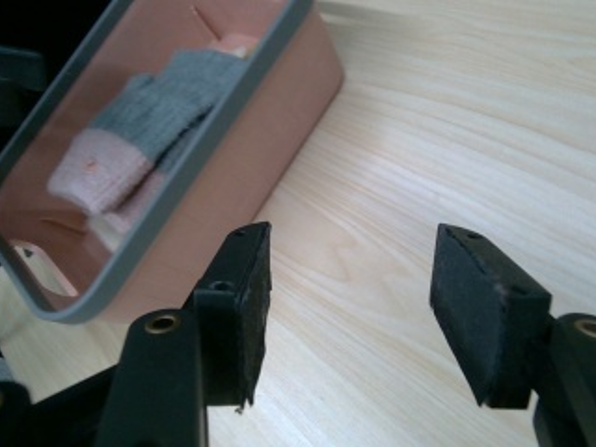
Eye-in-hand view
Q: From where this photo was taken, how far away is the bare light wooden table at x=514, y=140, in m?
A: 0.24 m.
Q: From where this photo was taken, how far away is the point at x=237, y=276, in m?
A: 0.08 m.
Q: From where this photo was taken, how far away is the point at x=418, y=121, in m?
A: 0.27 m.
Q: From where this photo was taken, how far away is the point at x=539, y=304, in m?
A: 0.07 m.
Q: From where this photo was taken, how far away is the point at x=565, y=81, in m?
A: 0.23 m.
Q: From where this photo was taken, how far away is the point at x=32, y=120, in m?
A: 0.33 m.
Q: Between the point at x=237, y=276 and the bare light wooden table at x=514, y=140, how far is it, in m?
A: 0.22 m.
Q: i need the depth for the point at x=287, y=325
Measure in m.
A: 0.26 m.
